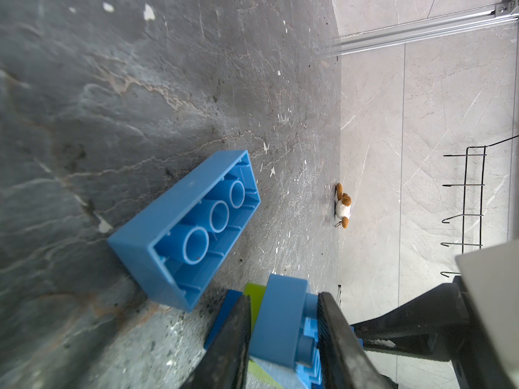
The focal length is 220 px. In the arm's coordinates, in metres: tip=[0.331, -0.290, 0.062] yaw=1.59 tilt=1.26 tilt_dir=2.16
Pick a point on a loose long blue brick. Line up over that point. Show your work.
Loose long blue brick: at (189, 226)
Where the gripper would land: (195, 293)
Error right in the image ≈ -0.028 m
Error up in the image ≈ 0.035 m
Image right, in the arm's axes = (cos(yaw), sin(yaw)) = (cos(1.59), sin(1.59)) = (-0.019, 1.000)
Image up, in the arm's axes = (-sin(yaw), cos(yaw)) = (-1.000, -0.019)
Move = error right × image right + error up × image up = -0.028 × (-0.019, 1.000) + 0.035 × (-1.000, -0.019) = (-0.034, -0.029) m
Goal = tip + move = (0.331, -0.290) + (-0.034, -0.029) = (0.297, -0.319) m
Distance to move = √((-0.034)² + (-0.029)²) = 0.045 m
Lined up before the move (within 0.02 m)? 0.045 ≥ 0.02, so no
